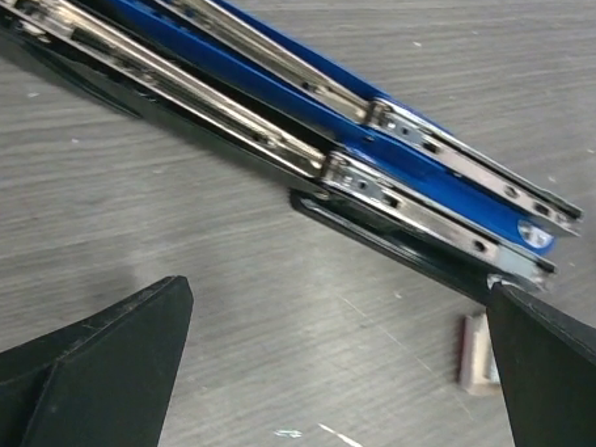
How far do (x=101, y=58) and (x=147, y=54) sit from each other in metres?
0.017

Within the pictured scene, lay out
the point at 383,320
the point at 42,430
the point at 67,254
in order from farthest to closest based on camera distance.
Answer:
the point at 383,320
the point at 67,254
the point at 42,430

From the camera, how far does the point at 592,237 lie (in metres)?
0.322

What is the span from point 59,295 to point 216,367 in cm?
6.9

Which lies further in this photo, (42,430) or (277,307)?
(277,307)

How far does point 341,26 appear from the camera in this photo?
0.855 feet

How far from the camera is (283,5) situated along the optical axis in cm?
24.9

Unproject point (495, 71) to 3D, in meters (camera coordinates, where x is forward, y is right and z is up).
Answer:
(0.300, 0.119, 0.091)

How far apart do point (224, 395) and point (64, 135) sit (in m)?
0.124

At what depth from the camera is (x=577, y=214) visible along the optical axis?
10.72 inches

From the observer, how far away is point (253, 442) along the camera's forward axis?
8.91 inches

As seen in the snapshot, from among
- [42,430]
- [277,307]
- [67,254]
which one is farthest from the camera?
[277,307]

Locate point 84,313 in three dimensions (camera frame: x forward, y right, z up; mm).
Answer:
(206, -82, -35)

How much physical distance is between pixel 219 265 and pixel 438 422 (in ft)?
0.470

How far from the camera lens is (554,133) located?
31.5 centimetres

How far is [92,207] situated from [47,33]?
0.065 meters

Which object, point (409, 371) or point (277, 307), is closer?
point (277, 307)

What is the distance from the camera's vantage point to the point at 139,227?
21.6cm

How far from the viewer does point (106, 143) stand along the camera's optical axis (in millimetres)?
214

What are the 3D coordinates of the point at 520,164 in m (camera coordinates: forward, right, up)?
(0.302, 0.136, 0.036)

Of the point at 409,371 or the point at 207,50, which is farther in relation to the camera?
the point at 409,371

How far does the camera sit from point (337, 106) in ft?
0.765

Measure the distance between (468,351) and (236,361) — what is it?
0.420 feet
